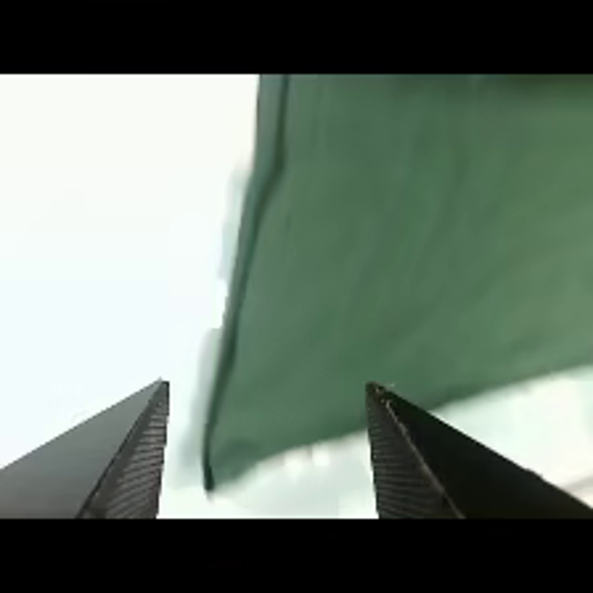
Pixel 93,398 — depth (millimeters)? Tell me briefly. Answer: 269 millimeters or so.
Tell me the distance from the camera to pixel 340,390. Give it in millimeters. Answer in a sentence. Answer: I'd say 344 millimeters.
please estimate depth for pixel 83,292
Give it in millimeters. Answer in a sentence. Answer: The depth is 239 millimeters.
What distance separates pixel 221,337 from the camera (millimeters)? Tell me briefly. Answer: 282 millimeters, roughly.
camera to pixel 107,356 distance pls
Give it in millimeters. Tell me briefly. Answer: Estimated at 260 millimeters.
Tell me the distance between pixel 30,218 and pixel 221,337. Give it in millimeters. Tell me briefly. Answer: About 99 millimeters.
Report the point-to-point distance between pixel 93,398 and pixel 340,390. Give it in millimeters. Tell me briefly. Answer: Around 134 millimeters, point to point.
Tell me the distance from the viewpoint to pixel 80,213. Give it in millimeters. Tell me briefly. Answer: About 221 millimeters from the camera.
